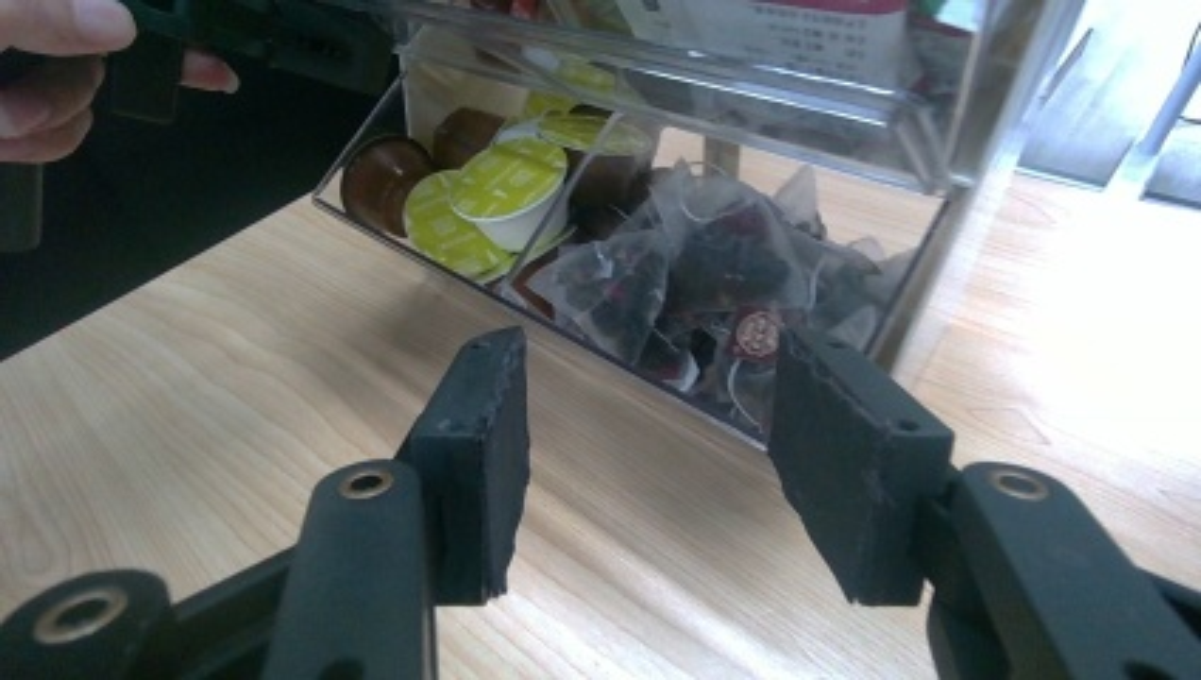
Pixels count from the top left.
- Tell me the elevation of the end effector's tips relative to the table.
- The tips are 14.2 cm up.
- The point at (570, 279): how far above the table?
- It's 7.5 cm up.
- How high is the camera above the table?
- The camera is at 22.6 cm.
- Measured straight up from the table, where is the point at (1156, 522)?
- It's 0.0 cm up.
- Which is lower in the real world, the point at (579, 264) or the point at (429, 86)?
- It's the point at (579, 264).
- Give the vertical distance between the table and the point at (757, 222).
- It's 10.1 cm up.
